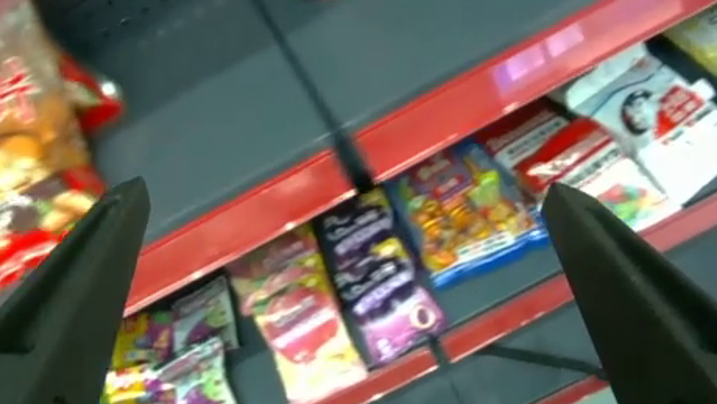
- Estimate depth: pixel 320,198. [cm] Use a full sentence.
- The z-distance from the camera to pixel 320,198 is 36.2cm.
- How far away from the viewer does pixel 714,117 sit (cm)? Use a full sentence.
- The depth of pixel 714,117 is 72.7cm.
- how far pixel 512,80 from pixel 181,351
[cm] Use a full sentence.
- Pixel 181,351 lies at a distance from pixel 512,80 of about 60.7cm.
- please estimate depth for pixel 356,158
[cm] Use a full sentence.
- The estimated depth of pixel 356,158 from the camera is 36.6cm.
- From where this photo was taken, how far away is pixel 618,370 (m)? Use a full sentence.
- The camera sees pixel 618,370 at a depth of 0.102m.
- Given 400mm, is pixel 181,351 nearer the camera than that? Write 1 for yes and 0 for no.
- 0
